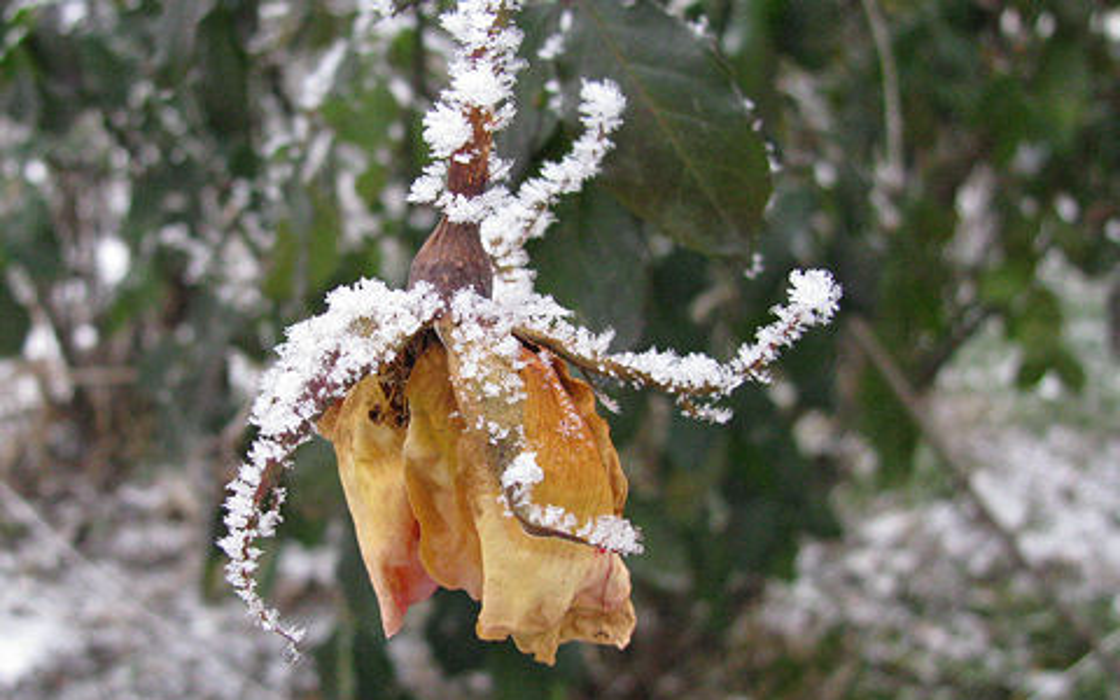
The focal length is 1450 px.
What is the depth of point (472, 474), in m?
0.121
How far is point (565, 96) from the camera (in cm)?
15.7
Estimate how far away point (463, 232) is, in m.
0.130
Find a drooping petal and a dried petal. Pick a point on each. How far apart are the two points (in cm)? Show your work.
Drooping petal: pixel (570, 486), depth: about 12.0 cm
Dried petal: pixel (379, 498), depth: about 12.6 cm
Offset across the image: about 1.7 cm
Depth offset = 12.6 - 12.0 = 0.6 cm
Straight-line distance = sqrt(offset across the image^2 + depth offset^2) = sqrt(1.7^2 + 0.6^2) = 1.8 cm
